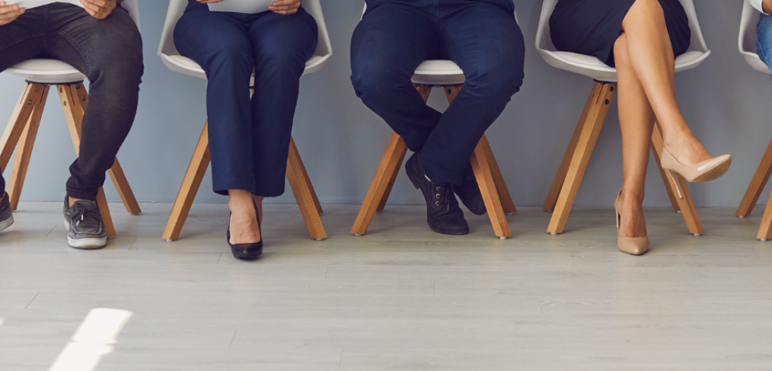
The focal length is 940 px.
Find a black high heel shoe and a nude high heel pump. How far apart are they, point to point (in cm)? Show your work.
Black high heel shoe: at (246, 247), depth ≈ 252.0 cm
Nude high heel pump: at (697, 168), depth ≈ 234.6 cm
Offset in the image plane ≈ 116.4 cm
Depth offset = 252.0 − 234.6 = 17.4 cm
Straight-line distance = √(offset in the image plane² + depth offset²) = √(116.4² + 17.4²) = 117.7 cm
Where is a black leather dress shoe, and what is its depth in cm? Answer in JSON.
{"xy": [437, 201], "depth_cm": 280.9}
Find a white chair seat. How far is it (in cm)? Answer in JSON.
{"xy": [606, 70], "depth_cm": 267.1}
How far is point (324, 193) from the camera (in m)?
3.188
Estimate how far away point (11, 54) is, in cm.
259.6
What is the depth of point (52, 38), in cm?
263.8
